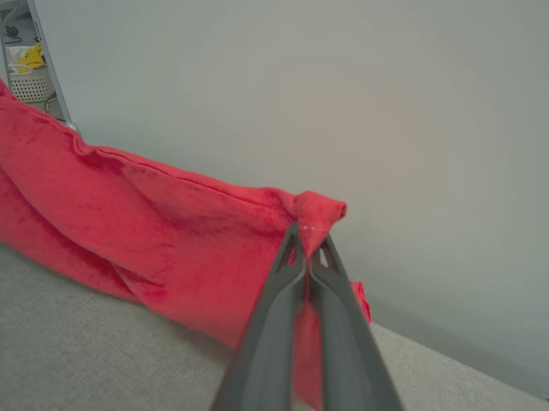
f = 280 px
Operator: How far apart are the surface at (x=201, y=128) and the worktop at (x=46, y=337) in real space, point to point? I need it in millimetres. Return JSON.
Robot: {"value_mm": 341}
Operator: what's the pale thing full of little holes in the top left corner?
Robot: it looks like a white plastic basket.
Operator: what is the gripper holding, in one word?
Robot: cloth
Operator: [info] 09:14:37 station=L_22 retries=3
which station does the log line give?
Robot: station L_22
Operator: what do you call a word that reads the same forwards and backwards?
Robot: it's called a palindrome.
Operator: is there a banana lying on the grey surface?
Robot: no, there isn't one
